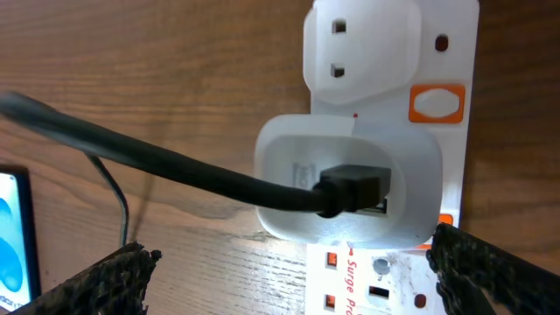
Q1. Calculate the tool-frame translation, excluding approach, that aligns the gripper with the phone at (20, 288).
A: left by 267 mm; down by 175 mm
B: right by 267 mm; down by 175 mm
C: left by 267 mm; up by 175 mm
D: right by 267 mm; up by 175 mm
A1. A: left by 267 mm; down by 175 mm

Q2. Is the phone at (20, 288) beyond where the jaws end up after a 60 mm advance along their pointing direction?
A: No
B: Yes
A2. B: Yes

